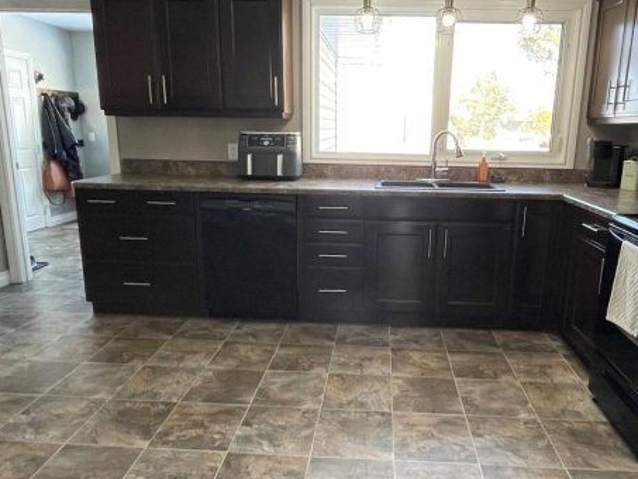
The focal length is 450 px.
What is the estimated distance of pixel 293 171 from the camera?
323cm

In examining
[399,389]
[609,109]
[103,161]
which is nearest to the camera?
[399,389]

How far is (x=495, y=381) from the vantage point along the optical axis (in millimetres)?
2381

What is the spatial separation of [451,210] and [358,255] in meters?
0.68

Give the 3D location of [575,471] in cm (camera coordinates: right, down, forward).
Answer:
(103, 92, 172)

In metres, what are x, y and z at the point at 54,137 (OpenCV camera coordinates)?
(-3.21, -1.27, 5.84)

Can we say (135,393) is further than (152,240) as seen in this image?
No

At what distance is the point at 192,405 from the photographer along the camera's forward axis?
7.42ft

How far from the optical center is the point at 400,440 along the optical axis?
195 centimetres

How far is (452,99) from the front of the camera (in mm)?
3289

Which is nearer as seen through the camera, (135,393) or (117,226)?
(135,393)

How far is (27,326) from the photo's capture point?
10.5 ft

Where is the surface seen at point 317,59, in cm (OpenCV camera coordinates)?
(1, -135, 335)

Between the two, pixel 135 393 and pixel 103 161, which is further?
pixel 103 161

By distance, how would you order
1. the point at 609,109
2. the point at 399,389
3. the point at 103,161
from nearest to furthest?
the point at 399,389
the point at 609,109
the point at 103,161

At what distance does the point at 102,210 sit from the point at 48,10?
1.68 metres

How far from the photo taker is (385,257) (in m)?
2.96

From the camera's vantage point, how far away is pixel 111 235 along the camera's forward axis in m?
3.23

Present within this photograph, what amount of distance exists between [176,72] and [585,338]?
3093mm

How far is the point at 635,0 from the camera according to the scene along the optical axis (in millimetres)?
2475

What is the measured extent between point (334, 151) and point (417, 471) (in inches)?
93.8

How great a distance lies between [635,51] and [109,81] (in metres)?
3.43

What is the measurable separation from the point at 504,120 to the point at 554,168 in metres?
0.52
